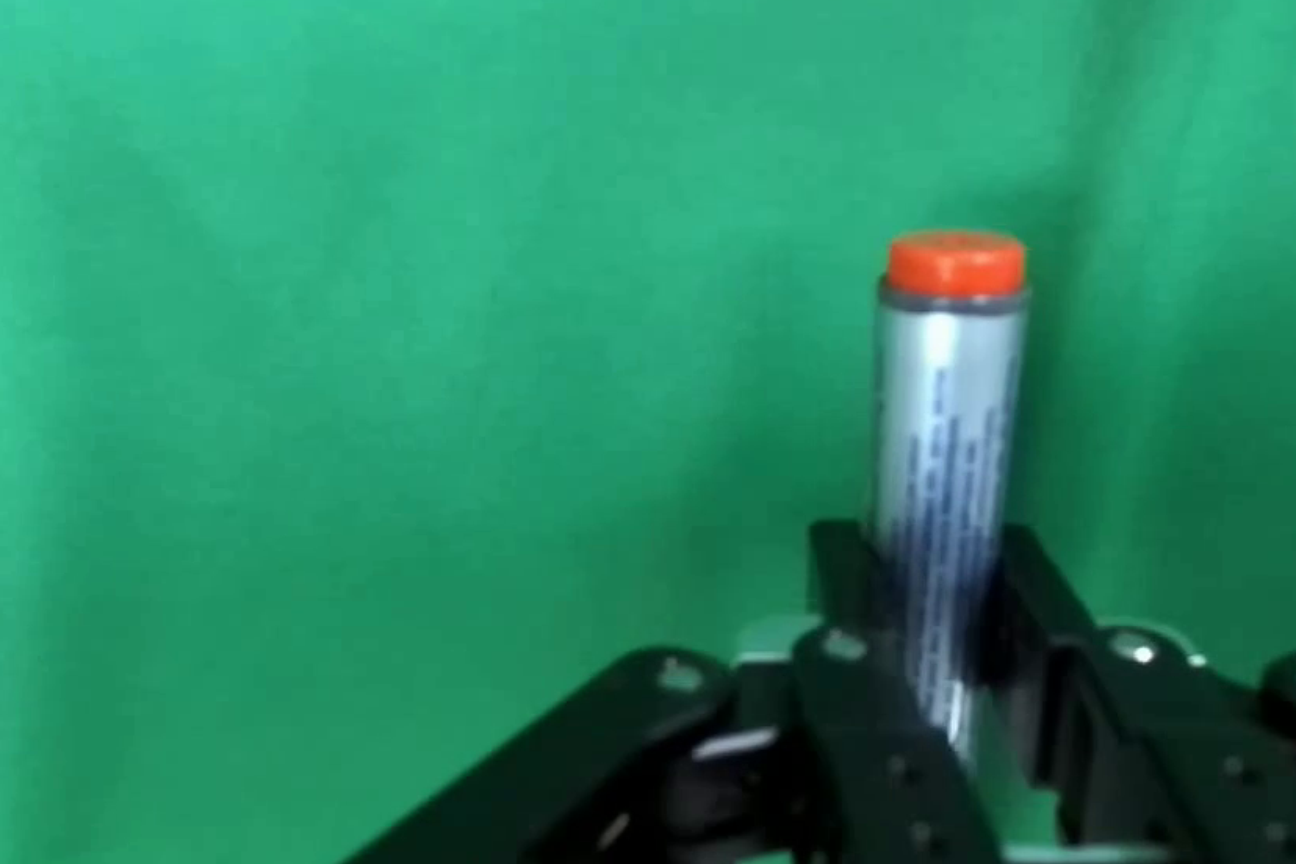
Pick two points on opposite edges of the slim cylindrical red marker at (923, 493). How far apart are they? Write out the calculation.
Real size ~ 1.7 cm
Edge pixels: (873, 491), (1003, 497)
Apparent size = sqrt((1003 - 873)**2 + (497 - 491)**2) = 130 px
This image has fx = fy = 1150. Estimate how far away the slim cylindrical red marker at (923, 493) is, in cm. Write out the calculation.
Distance = focal length * real size / apparent size = 1150 * 1.7 / 130 = 15.0 cm
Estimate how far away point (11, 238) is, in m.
0.182
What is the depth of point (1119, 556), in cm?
20.6
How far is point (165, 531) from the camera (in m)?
0.201
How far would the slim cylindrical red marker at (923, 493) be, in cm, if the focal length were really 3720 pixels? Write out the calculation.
Distance = focal length * real size / apparent size = 3720 * 1.7 / 130 = 48.6 cm
